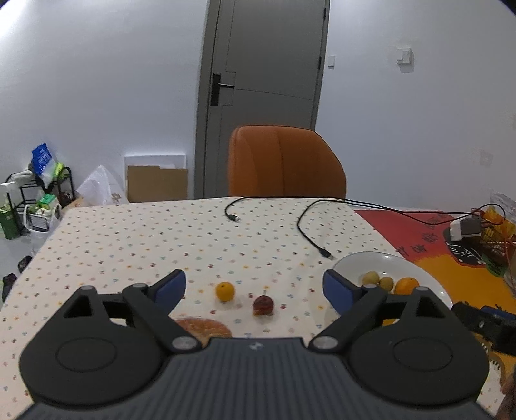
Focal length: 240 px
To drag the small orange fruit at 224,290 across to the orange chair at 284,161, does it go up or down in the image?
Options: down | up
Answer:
up
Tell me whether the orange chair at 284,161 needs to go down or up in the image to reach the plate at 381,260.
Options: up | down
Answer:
down
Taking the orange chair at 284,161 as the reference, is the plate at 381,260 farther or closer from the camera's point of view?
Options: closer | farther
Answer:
closer
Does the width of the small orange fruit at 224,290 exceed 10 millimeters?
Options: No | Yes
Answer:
Yes
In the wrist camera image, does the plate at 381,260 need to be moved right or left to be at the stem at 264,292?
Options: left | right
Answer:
left
